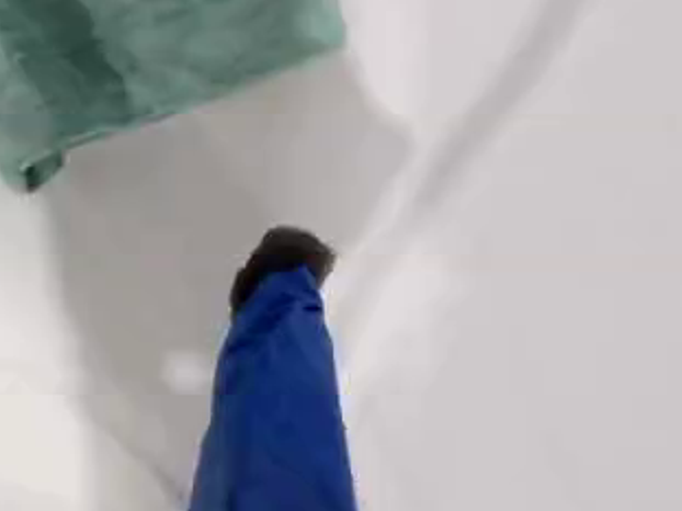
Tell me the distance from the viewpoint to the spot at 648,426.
~10.1 inches
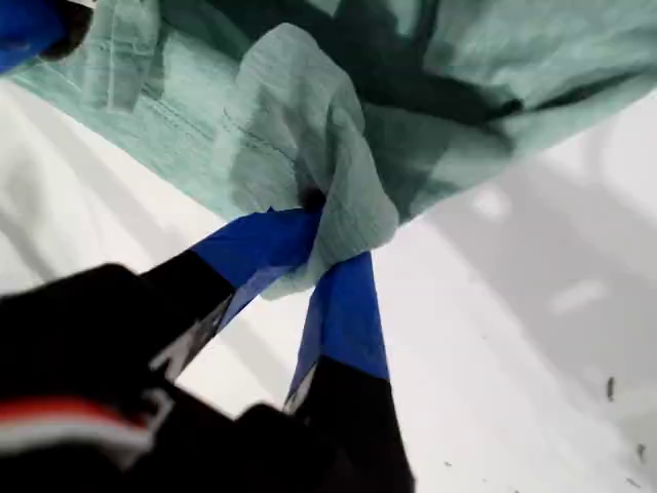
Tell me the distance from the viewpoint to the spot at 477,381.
~9.4 inches
